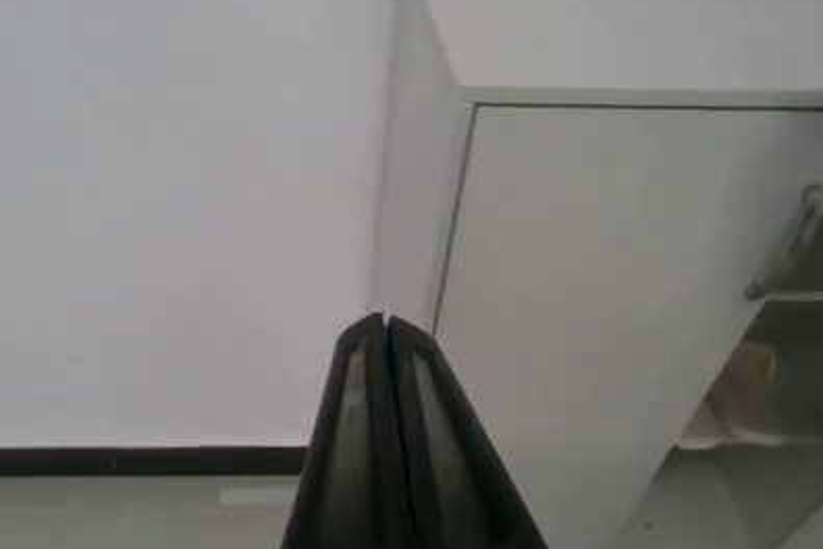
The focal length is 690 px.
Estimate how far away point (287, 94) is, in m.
0.617
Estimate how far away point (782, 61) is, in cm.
35.9
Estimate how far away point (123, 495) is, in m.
0.994
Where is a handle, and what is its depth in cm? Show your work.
Location: (797, 242)
Opposite edges: (760, 298), (822, 188)
Apparent size = √((822 - 760)² + (298 - 188)²) = 126 px
Physical size ≈ 7.8 cm
Depth = focal length · physical size / apparent size = 690 · 7.8 / 126 = 42.7 cm
